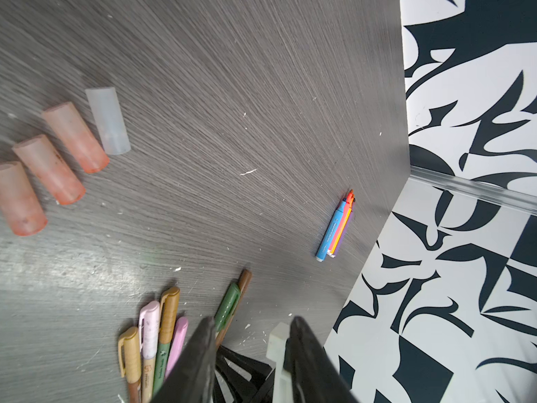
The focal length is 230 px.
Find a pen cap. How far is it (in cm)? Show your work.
Pixel: (73, 136)
Edges: (65, 145), (89, 129)
Size in pixels = √((89 - 65)² + (145 - 129)²) = 29 px
Actual size ≈ 1.6 cm
Depth = focal length · actual size / size in pixels = 230 · 1.6 / 29 = 12.7 cm
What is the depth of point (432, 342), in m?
0.66
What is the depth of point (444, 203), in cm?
74.8
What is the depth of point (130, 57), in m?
0.15
